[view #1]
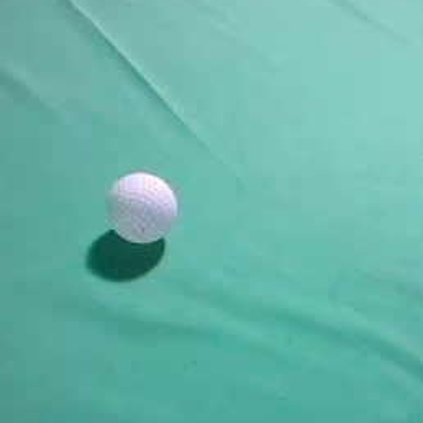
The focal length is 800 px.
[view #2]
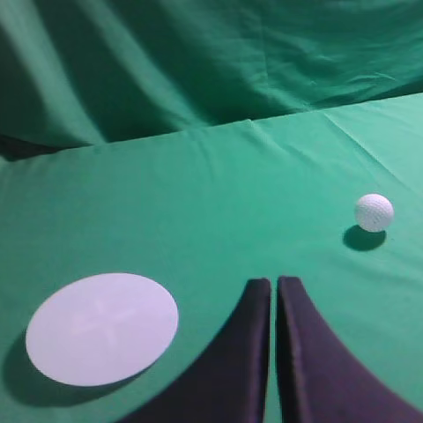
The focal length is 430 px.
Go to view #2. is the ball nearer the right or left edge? right
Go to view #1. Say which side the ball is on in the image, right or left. left
